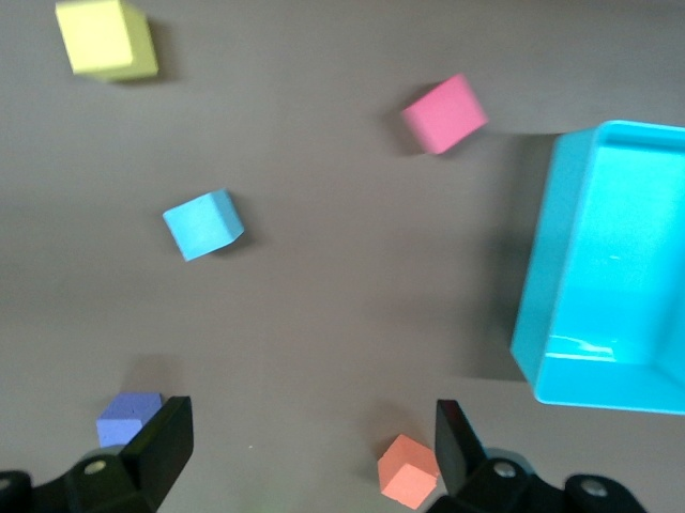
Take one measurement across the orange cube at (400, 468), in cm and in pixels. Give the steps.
True size: about 8.4 cm
Opposite edges: (381, 458), (435, 487)
Size in pixels = sqrt((435 - 381)^2 + (487 - 458)^2) = 61 px
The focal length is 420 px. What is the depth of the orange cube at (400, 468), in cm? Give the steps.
Distance from the camera = focal length * true size / size in pixels = 420 * 8.4 / 61 = 57.8 cm
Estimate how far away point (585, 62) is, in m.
0.479
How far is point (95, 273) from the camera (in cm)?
53.9
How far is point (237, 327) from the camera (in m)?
0.562
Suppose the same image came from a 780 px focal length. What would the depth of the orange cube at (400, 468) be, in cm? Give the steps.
Distance from the camera = focal length * true size / size in pixels = 780 * 8.4 / 61 = 107.4 cm
